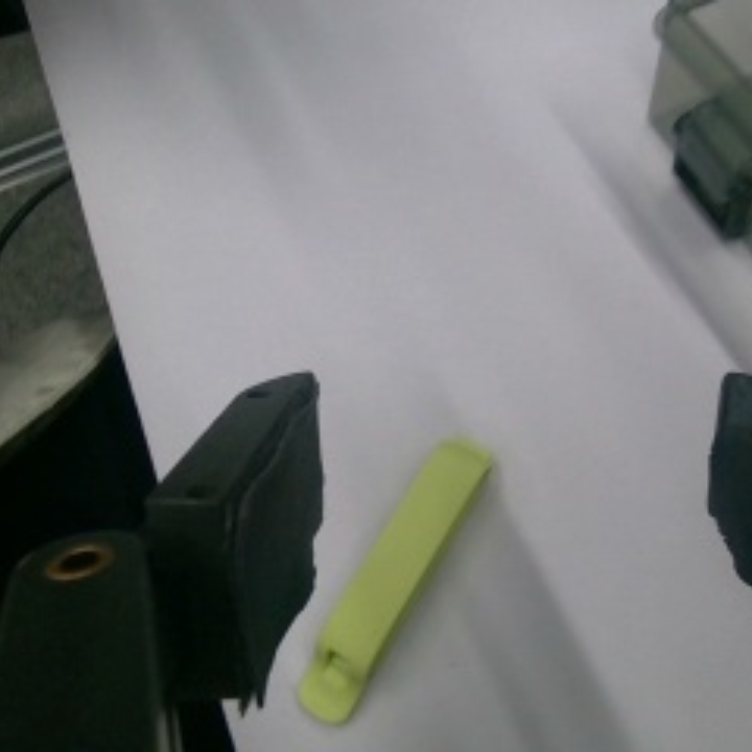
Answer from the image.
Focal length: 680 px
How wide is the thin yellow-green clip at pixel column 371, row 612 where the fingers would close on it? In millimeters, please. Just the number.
13
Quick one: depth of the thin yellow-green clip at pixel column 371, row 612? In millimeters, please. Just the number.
143
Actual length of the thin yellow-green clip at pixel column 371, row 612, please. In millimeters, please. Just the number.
67
